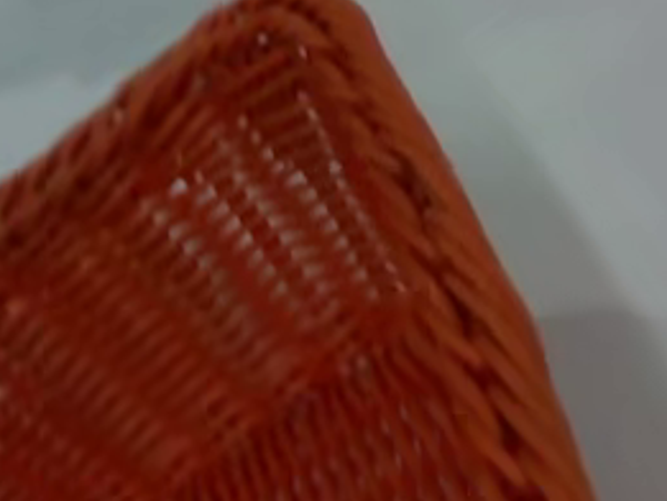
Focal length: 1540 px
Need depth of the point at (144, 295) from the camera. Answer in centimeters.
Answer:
42 cm
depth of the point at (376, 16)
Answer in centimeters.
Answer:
55 cm
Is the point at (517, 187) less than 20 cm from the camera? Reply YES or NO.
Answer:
NO
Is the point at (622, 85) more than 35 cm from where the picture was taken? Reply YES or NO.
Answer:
YES
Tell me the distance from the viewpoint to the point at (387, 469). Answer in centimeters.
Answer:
40 cm
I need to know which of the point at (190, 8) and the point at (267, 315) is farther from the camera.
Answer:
the point at (190, 8)
